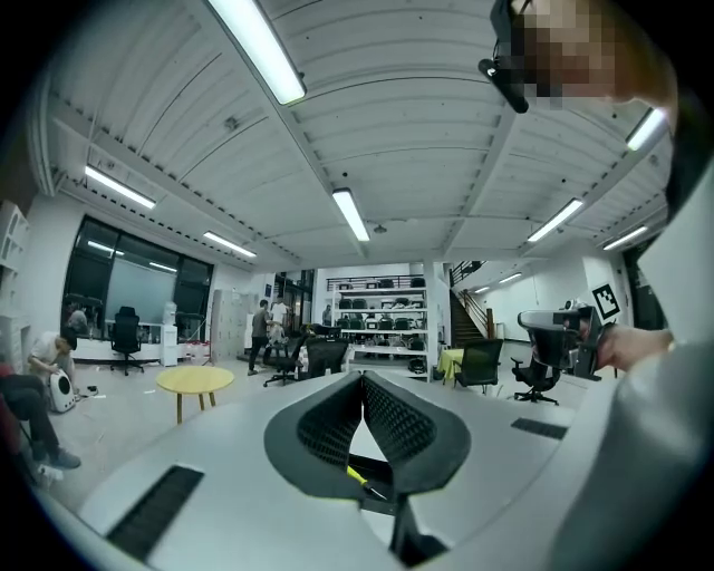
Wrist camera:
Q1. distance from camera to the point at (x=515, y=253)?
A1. Depth: 336.3 cm.

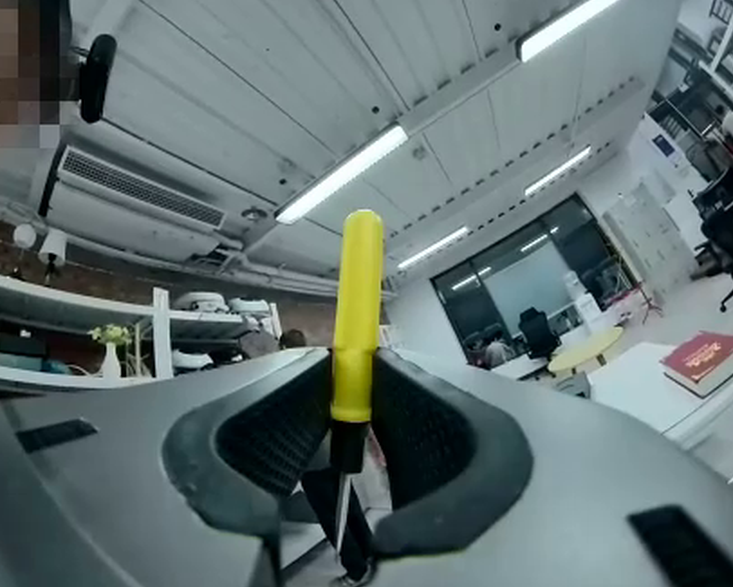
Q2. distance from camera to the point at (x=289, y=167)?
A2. Depth: 211.8 cm.

